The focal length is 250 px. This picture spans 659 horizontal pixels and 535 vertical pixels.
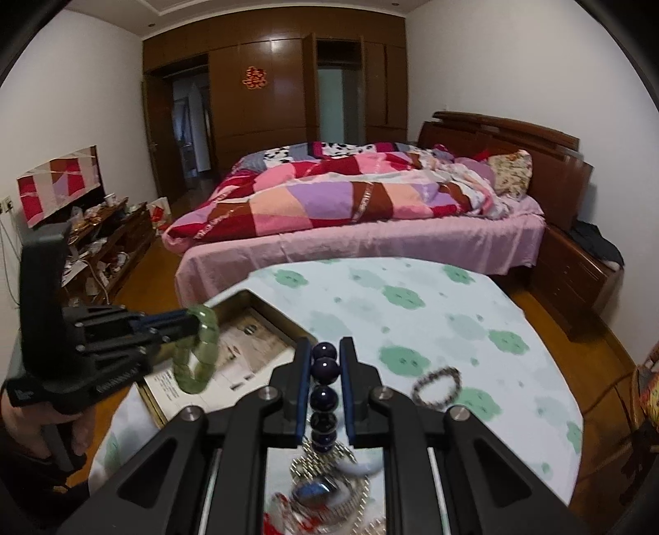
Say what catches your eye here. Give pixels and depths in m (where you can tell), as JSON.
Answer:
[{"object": "dark bead bracelet", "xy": [323, 371]}, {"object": "tin", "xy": [255, 304], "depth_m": 0.350}]

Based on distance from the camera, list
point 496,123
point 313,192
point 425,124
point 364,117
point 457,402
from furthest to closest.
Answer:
point 364,117, point 425,124, point 496,123, point 313,192, point 457,402

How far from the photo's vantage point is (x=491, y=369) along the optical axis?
0.844 ft

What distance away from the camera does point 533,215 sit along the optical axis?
1083 mm

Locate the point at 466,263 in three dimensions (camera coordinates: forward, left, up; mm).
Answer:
(1045, -676, 84)

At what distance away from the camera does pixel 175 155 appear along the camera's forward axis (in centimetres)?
308.5

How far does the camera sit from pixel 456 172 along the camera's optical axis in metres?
1.234

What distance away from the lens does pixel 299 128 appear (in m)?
2.805

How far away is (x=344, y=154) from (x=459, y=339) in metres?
1.974

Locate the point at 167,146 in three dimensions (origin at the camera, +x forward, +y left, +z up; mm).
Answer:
(2767, 2233, 1952)

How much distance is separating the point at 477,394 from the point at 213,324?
293mm

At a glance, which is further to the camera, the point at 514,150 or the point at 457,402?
the point at 514,150

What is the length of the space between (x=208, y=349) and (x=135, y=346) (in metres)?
0.058

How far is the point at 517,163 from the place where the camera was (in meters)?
1.143

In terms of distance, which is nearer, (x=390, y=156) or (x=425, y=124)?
(x=390, y=156)

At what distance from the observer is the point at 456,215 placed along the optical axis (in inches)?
41.39

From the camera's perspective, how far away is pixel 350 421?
0.072m

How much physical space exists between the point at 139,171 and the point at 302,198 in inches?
102.81
